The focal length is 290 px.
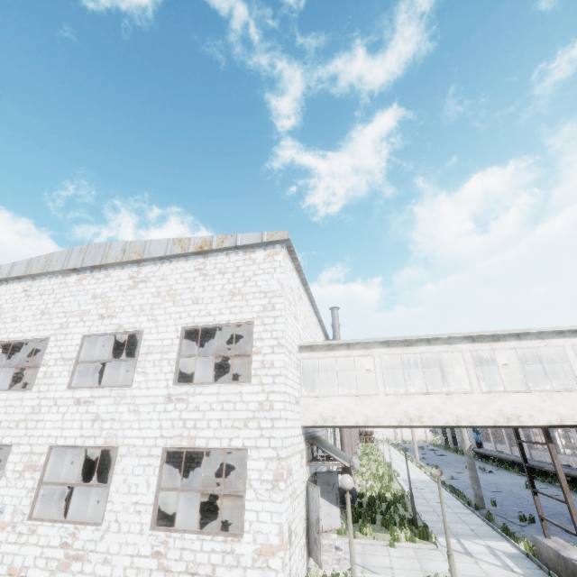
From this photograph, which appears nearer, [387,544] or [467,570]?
[467,570]

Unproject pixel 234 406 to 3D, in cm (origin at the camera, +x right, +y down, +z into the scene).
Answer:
(-171, 376, 921)

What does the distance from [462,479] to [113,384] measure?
30.3m

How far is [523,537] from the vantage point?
11.4m

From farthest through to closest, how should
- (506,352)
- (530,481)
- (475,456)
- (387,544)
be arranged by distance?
(475,456) → (506,352) → (387,544) → (530,481)

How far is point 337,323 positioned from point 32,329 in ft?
59.2

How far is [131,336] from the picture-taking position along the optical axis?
2244cm

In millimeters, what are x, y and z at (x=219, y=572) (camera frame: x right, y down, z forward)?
(-1801, 7429, 7535)

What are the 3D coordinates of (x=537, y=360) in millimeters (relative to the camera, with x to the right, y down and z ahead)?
(11260, 3237, 13031)

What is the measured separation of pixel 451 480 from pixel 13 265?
34804mm

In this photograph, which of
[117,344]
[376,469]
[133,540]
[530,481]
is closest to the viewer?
[133,540]

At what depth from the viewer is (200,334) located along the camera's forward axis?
21.1 metres

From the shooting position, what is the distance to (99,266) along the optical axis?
13.0 metres

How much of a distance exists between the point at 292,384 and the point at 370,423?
3.19 m

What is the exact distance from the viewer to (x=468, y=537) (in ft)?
41.5

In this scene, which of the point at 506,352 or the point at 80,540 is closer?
the point at 80,540

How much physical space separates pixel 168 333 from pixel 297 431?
601 centimetres

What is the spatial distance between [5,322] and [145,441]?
961 cm

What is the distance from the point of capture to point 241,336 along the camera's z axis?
20.3 meters

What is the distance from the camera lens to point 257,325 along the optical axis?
10.2m

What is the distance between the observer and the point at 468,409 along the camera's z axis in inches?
391

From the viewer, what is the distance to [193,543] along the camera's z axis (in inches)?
313

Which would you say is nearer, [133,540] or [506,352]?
[133,540]
